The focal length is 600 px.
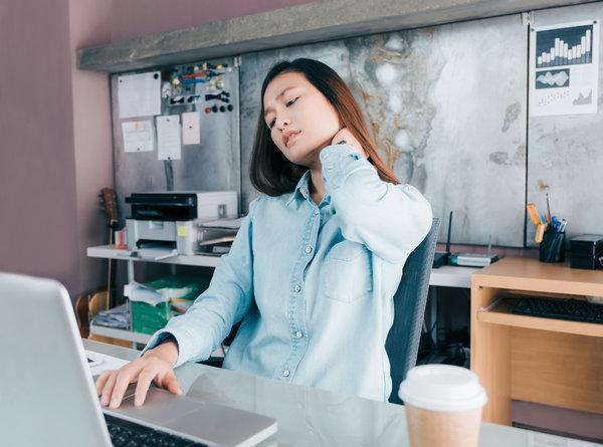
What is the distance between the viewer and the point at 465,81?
2.42 meters

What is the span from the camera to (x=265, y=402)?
2.72 feet

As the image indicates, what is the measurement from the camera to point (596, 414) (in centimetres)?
232

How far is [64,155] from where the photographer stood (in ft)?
10.8

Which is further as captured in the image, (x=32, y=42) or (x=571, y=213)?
(x=32, y=42)

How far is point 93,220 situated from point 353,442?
2.97m

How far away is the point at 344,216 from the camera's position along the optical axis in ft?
3.65

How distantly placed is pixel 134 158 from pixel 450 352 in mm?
2070

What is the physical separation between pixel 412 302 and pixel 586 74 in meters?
1.49

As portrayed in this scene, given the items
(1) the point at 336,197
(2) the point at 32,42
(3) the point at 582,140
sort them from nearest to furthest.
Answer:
(1) the point at 336,197, (3) the point at 582,140, (2) the point at 32,42

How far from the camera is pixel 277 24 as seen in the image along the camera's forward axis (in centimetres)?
257

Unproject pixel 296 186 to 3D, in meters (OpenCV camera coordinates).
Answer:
(-0.01, -0.09, 1.36)

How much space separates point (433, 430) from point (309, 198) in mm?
861

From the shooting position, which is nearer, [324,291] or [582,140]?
[324,291]

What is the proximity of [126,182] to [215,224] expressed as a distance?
3.30ft

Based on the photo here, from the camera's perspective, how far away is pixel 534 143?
2.30 meters

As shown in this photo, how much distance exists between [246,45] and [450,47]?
0.94m

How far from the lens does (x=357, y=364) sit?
1.16 metres

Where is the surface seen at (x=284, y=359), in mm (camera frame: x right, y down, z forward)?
(-33, 273, 1197)

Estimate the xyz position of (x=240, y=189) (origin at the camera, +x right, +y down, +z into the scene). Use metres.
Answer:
(-0.31, -0.18, 3.06)

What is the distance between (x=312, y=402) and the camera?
0.82m

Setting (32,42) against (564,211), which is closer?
(564,211)

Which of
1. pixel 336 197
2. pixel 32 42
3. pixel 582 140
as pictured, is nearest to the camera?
pixel 336 197
